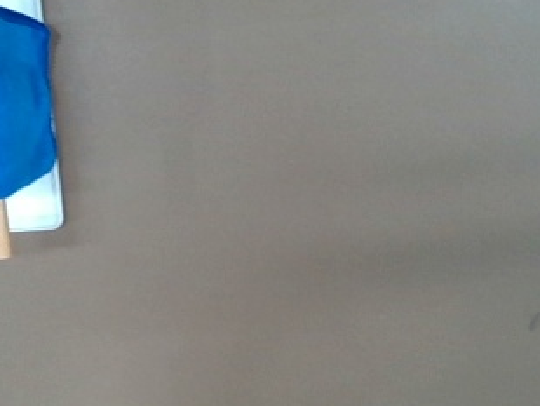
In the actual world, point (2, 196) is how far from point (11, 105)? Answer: 73 mm.
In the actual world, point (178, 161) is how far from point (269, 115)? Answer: 94 mm.
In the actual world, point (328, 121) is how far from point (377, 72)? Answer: 62 mm.
